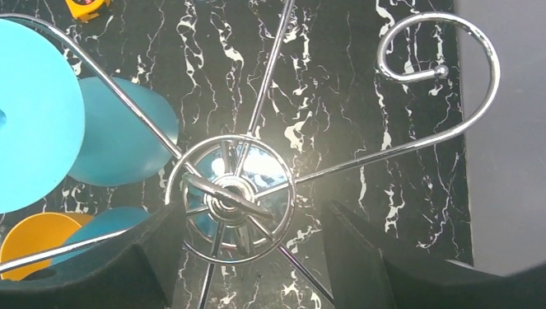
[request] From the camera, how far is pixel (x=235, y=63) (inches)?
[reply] I'd estimate 19.3 in.
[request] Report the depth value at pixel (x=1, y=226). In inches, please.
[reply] Estimated at 17.4 in.
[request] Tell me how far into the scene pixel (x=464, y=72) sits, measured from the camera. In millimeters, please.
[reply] 510 mm.
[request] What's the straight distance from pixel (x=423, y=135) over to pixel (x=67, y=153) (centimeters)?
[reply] Approximately 46.6 cm.
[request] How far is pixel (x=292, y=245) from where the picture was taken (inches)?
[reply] Pixel (x=292, y=245) sits about 18.5 in away.
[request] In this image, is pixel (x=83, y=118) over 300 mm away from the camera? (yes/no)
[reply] no
